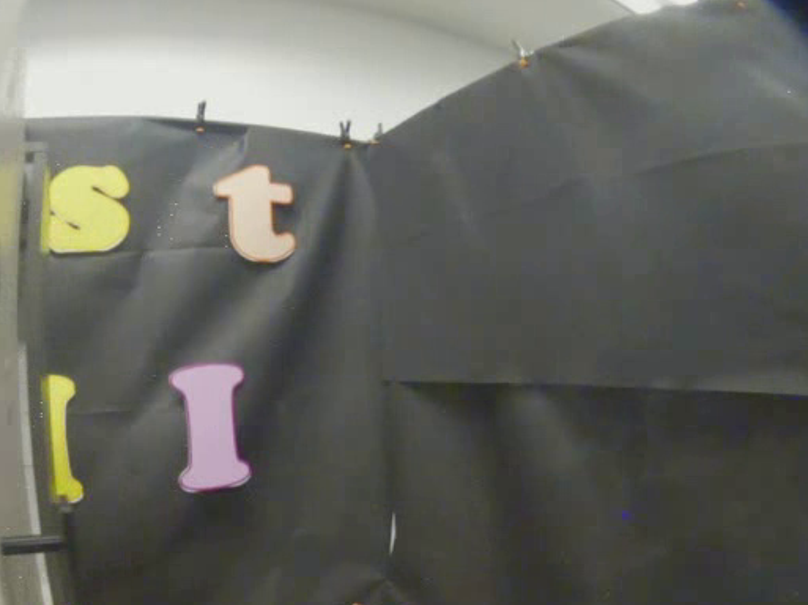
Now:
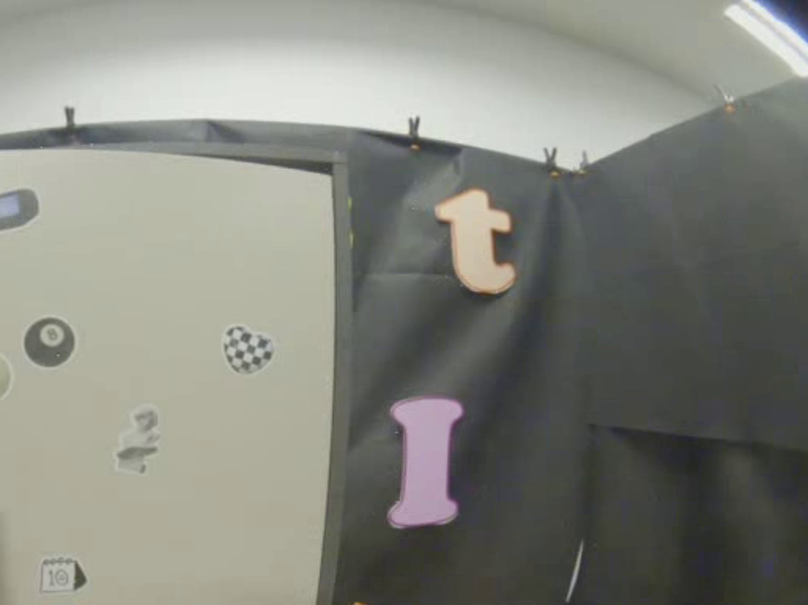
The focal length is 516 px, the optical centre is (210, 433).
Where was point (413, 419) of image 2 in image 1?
[192, 386]
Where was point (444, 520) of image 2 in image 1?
[238, 482]
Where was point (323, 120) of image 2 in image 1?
[113, 111]
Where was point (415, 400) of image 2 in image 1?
[193, 368]
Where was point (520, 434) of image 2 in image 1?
[308, 394]
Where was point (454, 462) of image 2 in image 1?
[240, 425]
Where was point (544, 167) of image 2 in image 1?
[337, 140]
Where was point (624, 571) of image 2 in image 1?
[440, 520]
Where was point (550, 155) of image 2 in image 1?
[344, 128]
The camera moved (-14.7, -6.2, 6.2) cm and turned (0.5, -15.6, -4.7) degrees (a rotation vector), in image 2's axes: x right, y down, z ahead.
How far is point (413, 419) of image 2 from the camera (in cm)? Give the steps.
Match in image 1: (192, 386)
Lens distortion: too large to triangulate
Depth by eye ≈ 100.4 cm
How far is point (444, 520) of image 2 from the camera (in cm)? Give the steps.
Match in image 1: (238, 482)
Lens distortion: too large to triangulate
Depth by eye ≈ 101.5 cm
